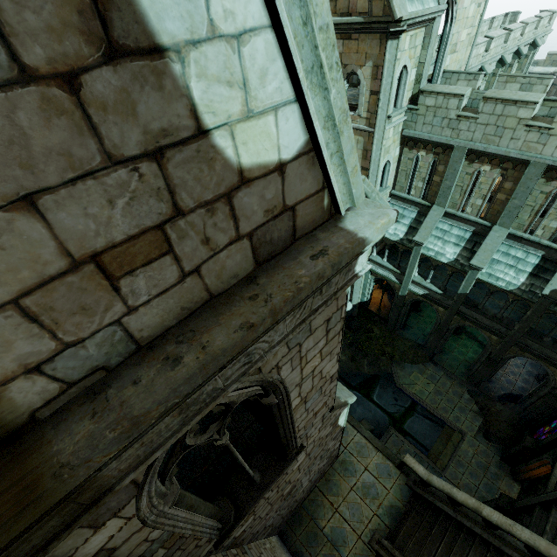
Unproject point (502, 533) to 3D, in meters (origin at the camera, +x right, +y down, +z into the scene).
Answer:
(7.02, 8.01, 8.75)

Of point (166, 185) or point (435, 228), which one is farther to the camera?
point (435, 228)

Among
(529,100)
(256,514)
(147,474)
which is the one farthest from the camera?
(529,100)

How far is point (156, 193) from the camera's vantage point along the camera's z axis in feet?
4.42

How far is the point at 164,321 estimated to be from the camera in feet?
5.76

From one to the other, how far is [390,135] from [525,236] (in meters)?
8.43

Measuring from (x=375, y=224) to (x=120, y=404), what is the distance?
7.35ft

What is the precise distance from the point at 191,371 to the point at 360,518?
13.1 meters

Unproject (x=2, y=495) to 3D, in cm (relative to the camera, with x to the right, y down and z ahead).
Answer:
(-125, 98, 126)

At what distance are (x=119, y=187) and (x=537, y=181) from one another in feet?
55.3

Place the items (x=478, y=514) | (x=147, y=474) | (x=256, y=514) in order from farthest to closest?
(x=478, y=514) > (x=256, y=514) > (x=147, y=474)

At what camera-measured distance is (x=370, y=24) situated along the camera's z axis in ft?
37.6

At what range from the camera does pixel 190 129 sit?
131 cm

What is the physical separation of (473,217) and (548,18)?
75.1 ft

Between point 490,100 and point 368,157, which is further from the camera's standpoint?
point 368,157

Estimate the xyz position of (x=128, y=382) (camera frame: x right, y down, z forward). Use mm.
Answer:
(-851, 593, 1592)

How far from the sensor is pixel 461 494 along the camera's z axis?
369 inches

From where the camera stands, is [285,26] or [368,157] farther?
[368,157]

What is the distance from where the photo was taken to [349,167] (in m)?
2.13

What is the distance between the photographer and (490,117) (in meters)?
12.3

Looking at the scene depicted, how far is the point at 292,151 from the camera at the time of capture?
1811mm

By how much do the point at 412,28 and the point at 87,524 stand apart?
17.3 meters

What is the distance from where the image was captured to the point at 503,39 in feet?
62.0
